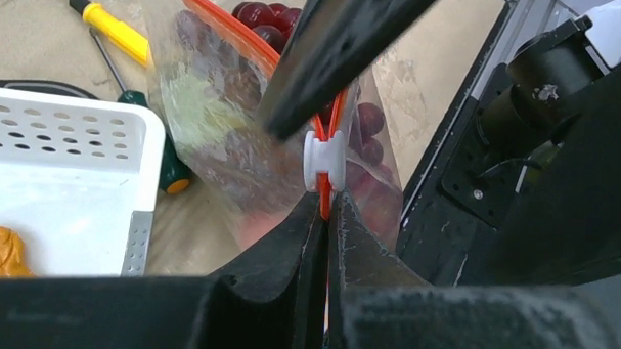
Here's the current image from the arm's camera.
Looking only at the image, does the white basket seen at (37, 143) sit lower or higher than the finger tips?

higher

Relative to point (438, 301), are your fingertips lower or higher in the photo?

higher

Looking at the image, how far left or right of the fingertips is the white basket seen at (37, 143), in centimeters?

left: 19.8

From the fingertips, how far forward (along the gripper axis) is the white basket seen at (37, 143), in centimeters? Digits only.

9.8

